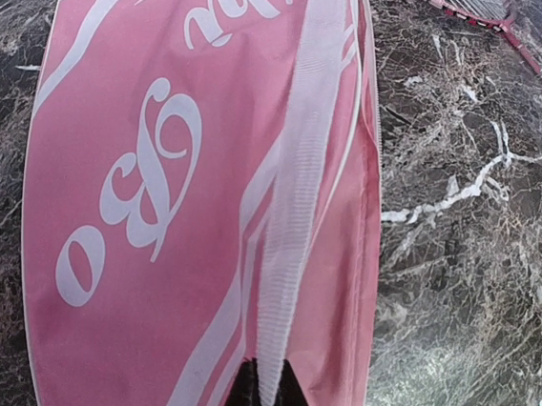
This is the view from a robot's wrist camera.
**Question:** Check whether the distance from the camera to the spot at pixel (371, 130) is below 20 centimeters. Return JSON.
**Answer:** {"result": true}

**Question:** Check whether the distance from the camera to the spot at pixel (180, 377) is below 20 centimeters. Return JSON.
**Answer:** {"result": true}

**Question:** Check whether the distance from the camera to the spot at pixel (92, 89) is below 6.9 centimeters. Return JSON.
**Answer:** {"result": false}

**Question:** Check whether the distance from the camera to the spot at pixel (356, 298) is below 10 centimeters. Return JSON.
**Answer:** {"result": false}

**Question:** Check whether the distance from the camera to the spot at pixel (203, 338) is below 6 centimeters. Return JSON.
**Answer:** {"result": false}

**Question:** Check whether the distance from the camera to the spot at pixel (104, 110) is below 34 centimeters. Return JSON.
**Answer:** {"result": true}

